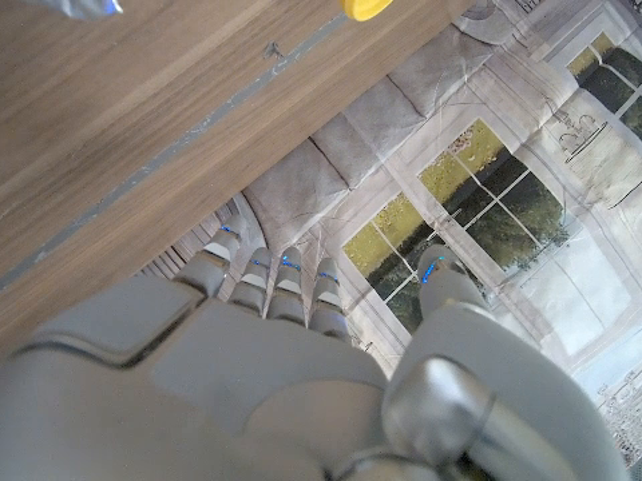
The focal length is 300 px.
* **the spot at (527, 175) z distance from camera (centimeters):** 55
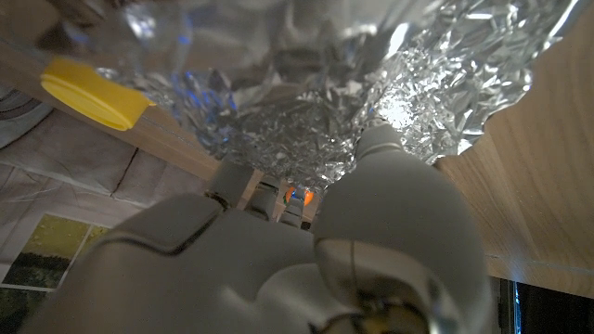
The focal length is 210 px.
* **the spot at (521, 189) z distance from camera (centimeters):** 17
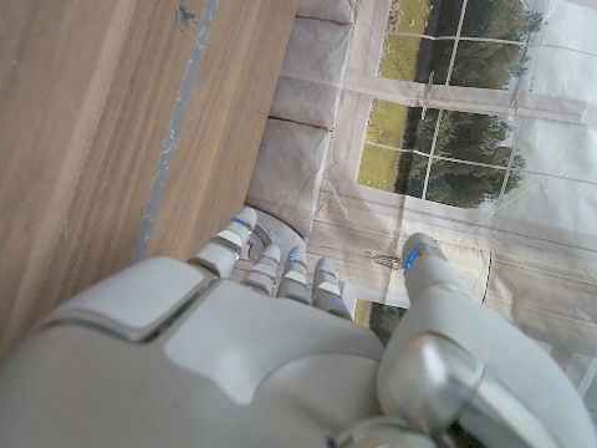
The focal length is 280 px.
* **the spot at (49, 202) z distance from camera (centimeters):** 15
